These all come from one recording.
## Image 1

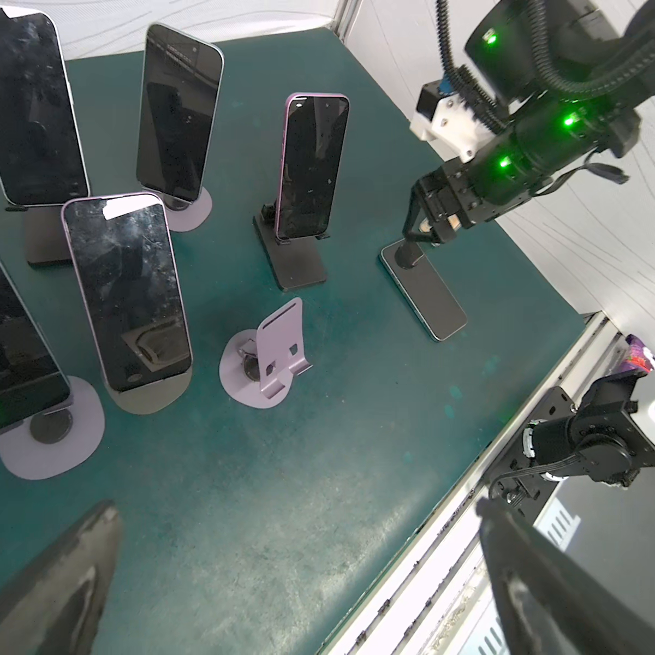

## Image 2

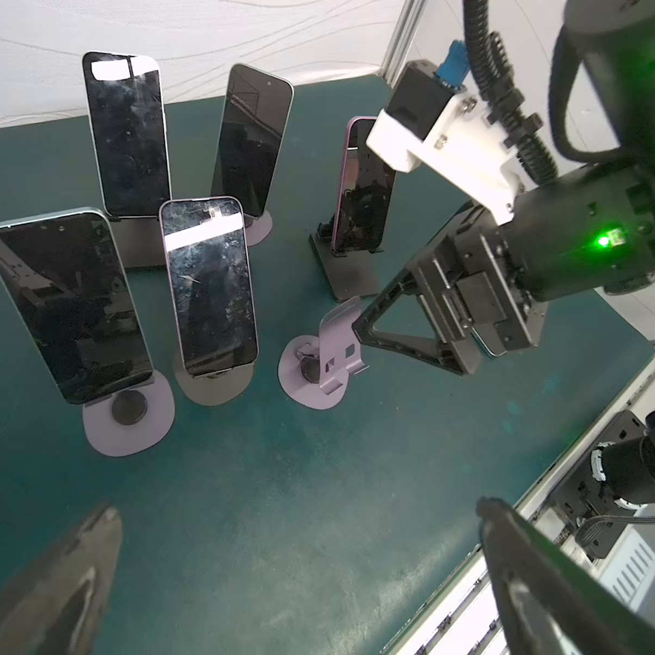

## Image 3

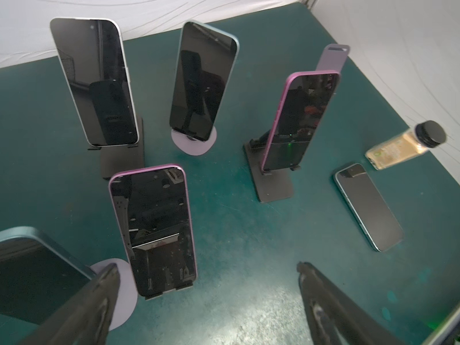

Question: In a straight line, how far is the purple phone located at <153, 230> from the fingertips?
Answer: 12.3cm

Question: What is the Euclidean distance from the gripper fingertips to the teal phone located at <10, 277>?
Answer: 15.2cm

